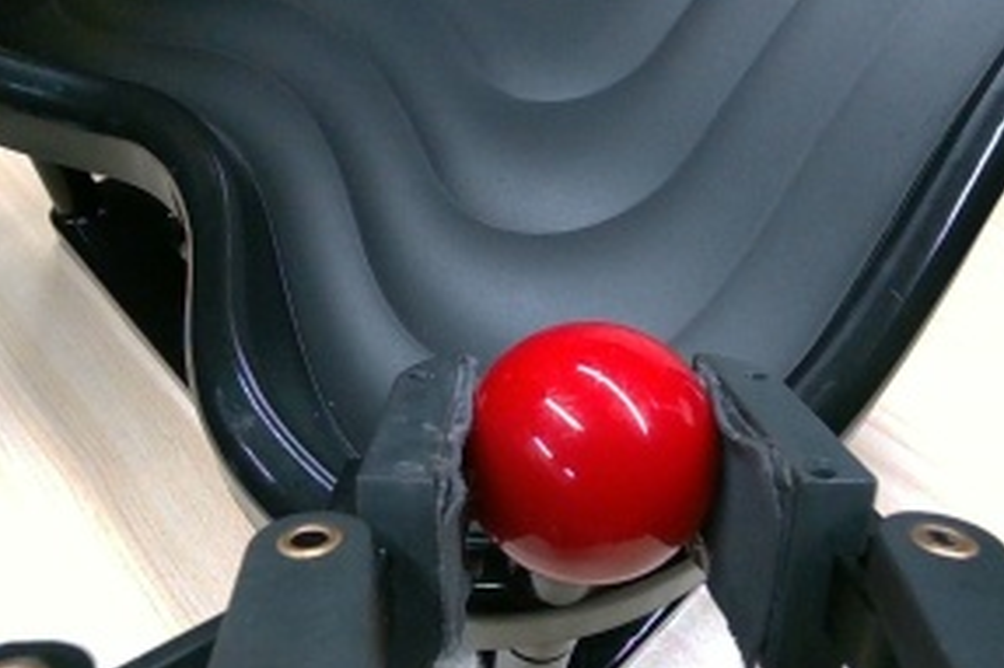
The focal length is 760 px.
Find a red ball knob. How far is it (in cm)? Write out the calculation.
Pixel: (592, 442)
Edge pixels: (594, 323), (594, 582)
Span in pixels = 582 − 323 = 259 px
Actual span ≈ 3.1 cm
Distance = focal length × actual span ÷ span in pixels = 760 × 3.1 ÷ 259 = 9.1 cm
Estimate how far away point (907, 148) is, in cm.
13.2
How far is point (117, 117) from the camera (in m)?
0.171
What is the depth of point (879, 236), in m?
0.129
